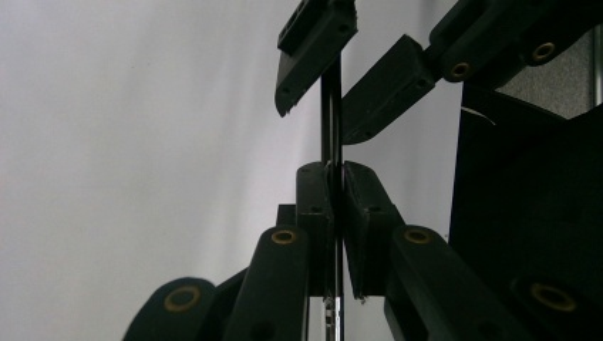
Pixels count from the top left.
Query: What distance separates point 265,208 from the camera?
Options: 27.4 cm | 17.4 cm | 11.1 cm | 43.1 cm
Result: 17.4 cm
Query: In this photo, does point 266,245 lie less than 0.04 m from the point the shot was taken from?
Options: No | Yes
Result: No
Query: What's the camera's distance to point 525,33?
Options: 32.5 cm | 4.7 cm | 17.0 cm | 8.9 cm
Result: 8.9 cm
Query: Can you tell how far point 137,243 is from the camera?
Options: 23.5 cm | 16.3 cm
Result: 16.3 cm
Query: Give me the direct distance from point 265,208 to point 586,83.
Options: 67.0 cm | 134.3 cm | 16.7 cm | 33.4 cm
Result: 134.3 cm
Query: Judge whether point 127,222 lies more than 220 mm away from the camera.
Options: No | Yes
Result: No
